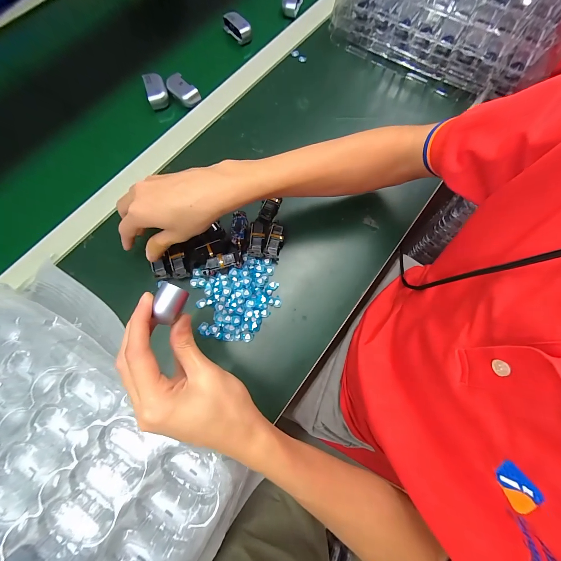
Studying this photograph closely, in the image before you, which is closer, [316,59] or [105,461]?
[105,461]

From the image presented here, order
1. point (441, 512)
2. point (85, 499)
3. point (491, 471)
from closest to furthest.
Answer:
1. point (491, 471)
2. point (441, 512)
3. point (85, 499)

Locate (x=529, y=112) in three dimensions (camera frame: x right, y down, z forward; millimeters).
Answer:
(192, -129, 202)

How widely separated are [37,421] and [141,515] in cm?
14.0

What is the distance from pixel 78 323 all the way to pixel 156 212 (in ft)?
0.62

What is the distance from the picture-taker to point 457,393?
0.743ft

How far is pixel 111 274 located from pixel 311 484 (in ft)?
1.09

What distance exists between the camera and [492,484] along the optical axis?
183mm

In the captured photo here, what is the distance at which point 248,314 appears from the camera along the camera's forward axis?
329mm

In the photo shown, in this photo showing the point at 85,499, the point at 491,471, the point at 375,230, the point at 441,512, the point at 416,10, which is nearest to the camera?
the point at 491,471

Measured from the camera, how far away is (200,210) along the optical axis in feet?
0.84

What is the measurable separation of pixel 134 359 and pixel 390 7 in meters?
0.62

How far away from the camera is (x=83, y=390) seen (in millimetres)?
274

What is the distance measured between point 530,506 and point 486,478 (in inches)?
1.36

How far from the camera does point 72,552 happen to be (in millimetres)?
234

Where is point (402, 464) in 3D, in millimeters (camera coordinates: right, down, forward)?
(124, 187, 265)

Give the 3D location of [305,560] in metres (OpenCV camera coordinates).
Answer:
(0.038, 0.422, 0.394)

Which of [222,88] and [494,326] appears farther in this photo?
[222,88]

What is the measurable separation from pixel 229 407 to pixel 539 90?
0.34m

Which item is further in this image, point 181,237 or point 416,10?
point 416,10

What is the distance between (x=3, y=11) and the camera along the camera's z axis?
1.702 ft

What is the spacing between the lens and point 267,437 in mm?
208

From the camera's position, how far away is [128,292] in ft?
1.12
